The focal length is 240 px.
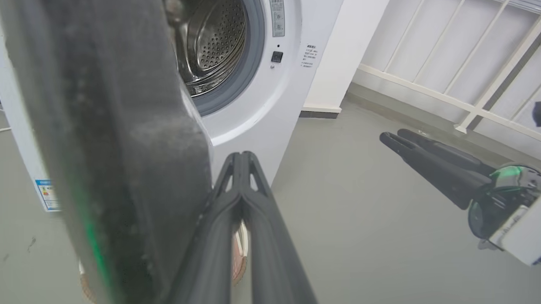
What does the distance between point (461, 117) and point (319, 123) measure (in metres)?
1.169

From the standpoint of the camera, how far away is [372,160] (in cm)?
121.7

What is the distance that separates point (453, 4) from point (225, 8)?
1.559 metres

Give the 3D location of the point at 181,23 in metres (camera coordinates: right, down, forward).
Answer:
(-0.284, -0.413, 0.733)

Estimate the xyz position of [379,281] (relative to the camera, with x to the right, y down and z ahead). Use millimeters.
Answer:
(304, 365, 707)

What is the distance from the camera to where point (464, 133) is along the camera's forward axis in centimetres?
176.2

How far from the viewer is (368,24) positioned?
46.05 inches

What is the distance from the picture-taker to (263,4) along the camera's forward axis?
17.11 inches

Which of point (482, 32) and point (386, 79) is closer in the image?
point (482, 32)

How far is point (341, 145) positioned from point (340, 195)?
0.376 metres

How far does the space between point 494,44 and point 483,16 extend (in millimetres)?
193

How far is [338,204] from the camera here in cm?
91.5

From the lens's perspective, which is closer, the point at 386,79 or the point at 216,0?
the point at 216,0

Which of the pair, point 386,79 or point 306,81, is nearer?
point 306,81

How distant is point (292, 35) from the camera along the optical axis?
0.484m

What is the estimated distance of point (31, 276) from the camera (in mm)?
470

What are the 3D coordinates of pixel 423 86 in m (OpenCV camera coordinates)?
(1.109, -0.477, 1.797)

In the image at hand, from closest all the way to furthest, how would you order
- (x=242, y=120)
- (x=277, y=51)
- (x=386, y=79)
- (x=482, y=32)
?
(x=277, y=51), (x=242, y=120), (x=482, y=32), (x=386, y=79)

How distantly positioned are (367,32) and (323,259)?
1.070 metres

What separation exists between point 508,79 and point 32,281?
95.15 inches

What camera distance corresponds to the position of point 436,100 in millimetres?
1811

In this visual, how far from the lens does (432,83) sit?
176.7cm

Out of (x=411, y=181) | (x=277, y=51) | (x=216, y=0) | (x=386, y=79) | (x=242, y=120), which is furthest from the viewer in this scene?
(x=386, y=79)
